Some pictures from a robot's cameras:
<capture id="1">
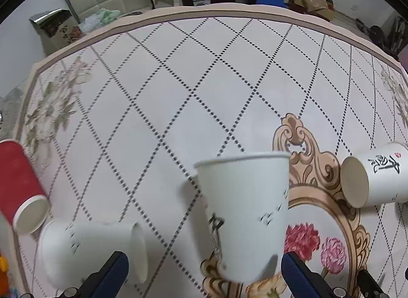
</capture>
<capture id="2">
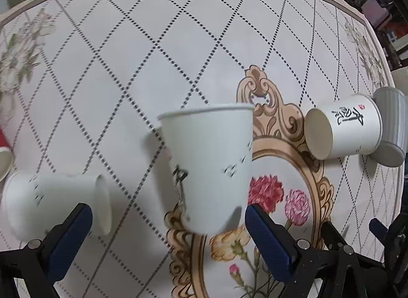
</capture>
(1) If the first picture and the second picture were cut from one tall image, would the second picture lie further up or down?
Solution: down
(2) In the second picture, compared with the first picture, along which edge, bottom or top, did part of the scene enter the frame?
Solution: bottom
